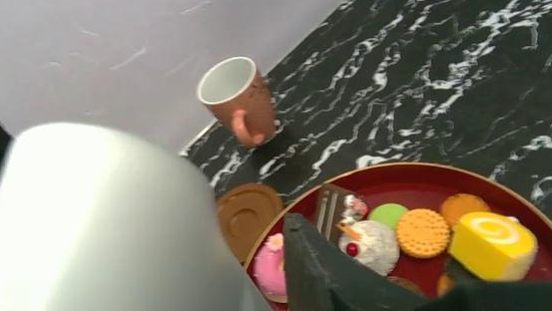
Q1. Seen in this image, does the biscuit at [424, 231] lie right or left of the gripper?
A1. right

Q2. Horizontally, is the gripper to the left or right of the red tray at [415, 186] in the frame?
A2. left

